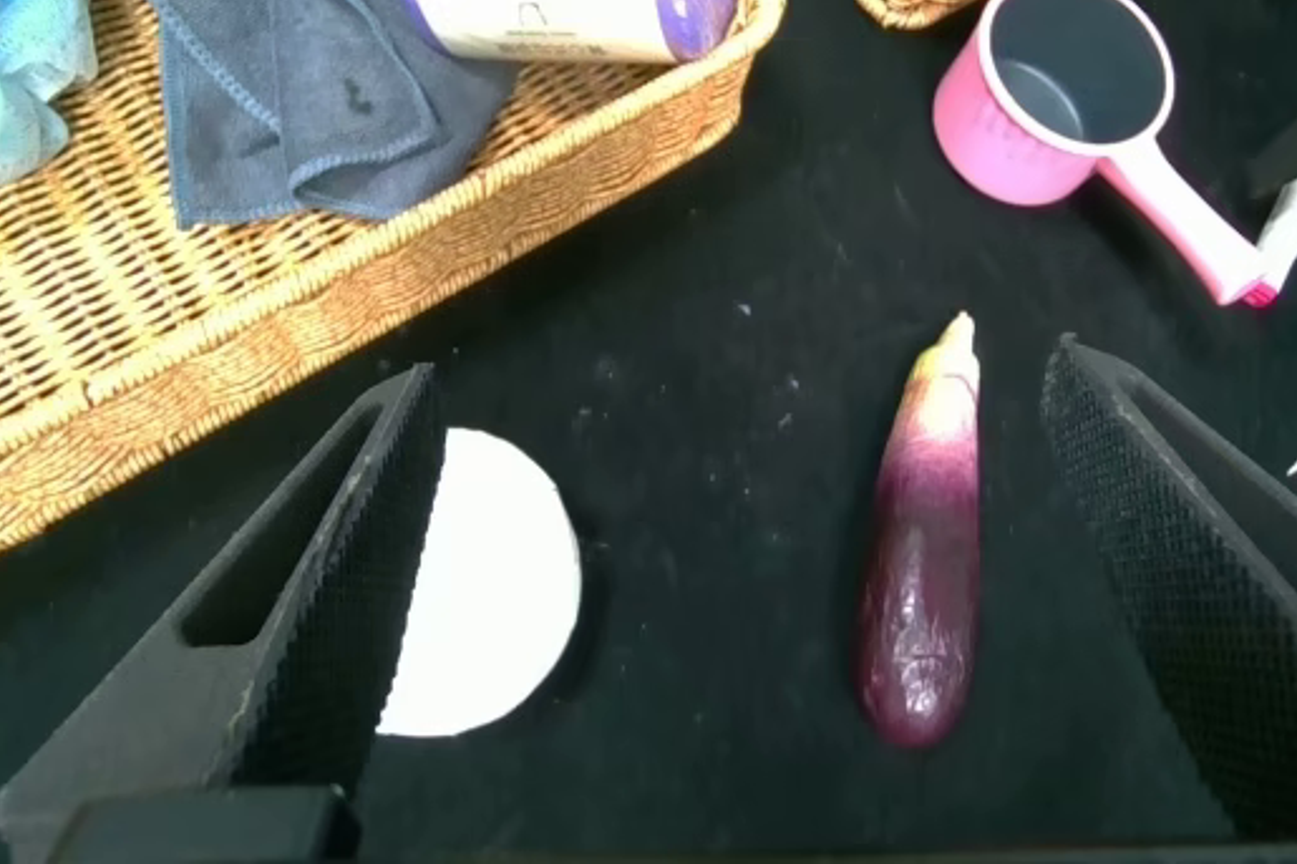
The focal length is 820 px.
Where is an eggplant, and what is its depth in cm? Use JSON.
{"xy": [920, 600], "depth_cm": 27.7}
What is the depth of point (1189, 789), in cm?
31.2
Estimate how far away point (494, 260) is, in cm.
31.7
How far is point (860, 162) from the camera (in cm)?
36.3
